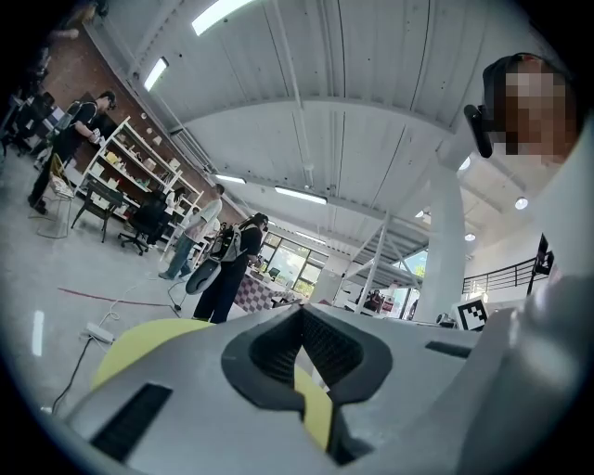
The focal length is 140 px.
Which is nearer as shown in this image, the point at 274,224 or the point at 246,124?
the point at 246,124

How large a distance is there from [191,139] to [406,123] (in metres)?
4.618

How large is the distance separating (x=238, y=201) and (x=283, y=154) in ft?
11.970

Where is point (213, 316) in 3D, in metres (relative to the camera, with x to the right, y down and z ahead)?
(-0.999, 0.949, 1.379)

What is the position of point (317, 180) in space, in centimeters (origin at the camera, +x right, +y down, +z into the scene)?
(40.4, -119.0, 284.1)

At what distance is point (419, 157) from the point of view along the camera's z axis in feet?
4.489

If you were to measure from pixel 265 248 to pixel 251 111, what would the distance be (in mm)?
4843

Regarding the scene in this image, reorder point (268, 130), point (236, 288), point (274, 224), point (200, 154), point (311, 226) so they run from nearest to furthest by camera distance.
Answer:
1. point (236, 288)
2. point (268, 130)
3. point (200, 154)
4. point (311, 226)
5. point (274, 224)

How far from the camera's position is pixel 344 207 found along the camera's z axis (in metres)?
2.933

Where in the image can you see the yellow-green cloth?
(317, 408)

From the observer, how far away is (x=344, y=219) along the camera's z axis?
3775 millimetres

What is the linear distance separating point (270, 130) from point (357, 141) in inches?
58.46

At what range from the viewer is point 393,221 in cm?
125.3

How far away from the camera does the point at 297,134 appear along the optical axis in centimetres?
197.8

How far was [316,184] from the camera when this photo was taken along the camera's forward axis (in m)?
2.967

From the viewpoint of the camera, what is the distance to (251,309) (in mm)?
1633

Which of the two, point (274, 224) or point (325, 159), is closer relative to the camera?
point (325, 159)

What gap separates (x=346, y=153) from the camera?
1.945 metres
